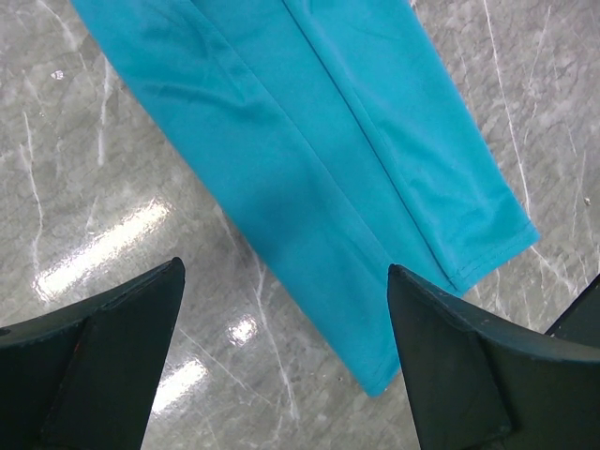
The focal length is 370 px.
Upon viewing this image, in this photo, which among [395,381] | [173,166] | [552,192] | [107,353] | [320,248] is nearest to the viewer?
[107,353]

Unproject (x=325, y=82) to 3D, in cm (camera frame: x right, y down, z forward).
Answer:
(2.3, -12.0, 30.4)

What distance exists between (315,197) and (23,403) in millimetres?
248

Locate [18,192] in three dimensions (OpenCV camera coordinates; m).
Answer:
(-0.189, -0.023, 0.244)

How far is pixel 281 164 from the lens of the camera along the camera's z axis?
0.29 meters

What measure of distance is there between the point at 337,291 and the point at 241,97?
0.562 feet

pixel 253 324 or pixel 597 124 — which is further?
pixel 597 124

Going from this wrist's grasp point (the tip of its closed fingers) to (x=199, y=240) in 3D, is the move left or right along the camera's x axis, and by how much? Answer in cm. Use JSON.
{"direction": "left", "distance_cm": 6.9}

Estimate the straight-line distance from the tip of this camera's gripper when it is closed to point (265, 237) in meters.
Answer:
0.14

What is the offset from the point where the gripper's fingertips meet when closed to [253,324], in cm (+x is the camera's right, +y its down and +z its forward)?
(-2.9, 5.9, 13.8)

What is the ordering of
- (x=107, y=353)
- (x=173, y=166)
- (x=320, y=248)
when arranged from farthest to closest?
(x=320, y=248) → (x=173, y=166) → (x=107, y=353)

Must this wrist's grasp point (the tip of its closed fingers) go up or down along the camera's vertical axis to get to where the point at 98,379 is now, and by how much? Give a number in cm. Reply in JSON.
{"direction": "down", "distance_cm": 1.9}

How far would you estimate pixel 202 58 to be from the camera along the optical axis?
0.27 meters

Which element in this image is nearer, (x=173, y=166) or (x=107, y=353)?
(x=107, y=353)

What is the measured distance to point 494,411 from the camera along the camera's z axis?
0.220ft

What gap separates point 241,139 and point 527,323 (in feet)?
1.08

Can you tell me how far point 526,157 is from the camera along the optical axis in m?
0.37

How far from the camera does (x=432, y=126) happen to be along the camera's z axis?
13.00 inches

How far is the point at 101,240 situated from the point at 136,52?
0.446 ft

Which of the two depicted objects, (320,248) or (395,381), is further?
(395,381)

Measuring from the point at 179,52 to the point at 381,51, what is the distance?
0.556 ft

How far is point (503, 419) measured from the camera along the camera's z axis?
6.5cm

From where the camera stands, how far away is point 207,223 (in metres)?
0.28

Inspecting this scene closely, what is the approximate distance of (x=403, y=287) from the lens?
0.13 m

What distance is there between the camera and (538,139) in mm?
373

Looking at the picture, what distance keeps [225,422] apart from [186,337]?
0.241 feet

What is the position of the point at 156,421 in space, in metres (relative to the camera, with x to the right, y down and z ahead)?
(-0.105, 0.142, 0.267)
